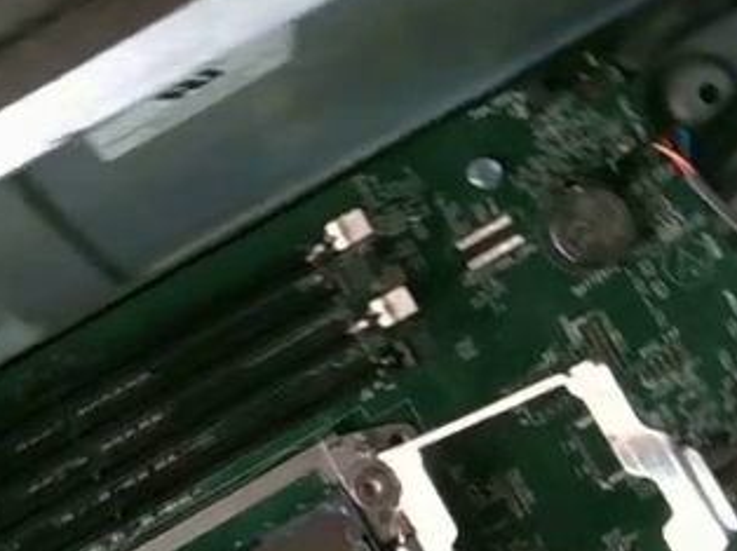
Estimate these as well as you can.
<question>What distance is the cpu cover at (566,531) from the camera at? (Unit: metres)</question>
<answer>The range from the camera to the cpu cover at (566,531) is 0.229 m.</answer>
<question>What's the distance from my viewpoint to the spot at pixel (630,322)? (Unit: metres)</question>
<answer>The spot at pixel (630,322) appears at a camera distance of 0.239 m.</answer>
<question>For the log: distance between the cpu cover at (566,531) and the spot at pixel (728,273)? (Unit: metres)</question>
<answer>The distance from the cpu cover at (566,531) to the spot at pixel (728,273) is 0.076 m.</answer>
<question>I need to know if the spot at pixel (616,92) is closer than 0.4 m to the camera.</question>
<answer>Yes</answer>
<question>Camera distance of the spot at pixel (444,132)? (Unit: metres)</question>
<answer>From the look of it, the spot at pixel (444,132) is 0.239 m from the camera.</answer>
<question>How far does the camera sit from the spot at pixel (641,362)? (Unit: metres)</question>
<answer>Relative to the camera, the spot at pixel (641,362) sits at a depth of 0.238 m.</answer>
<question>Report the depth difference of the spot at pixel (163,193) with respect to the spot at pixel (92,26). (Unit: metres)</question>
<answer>Subtracting the depth of the spot at pixel (92,26) from that of the spot at pixel (163,193) gives 0.083 m.</answer>
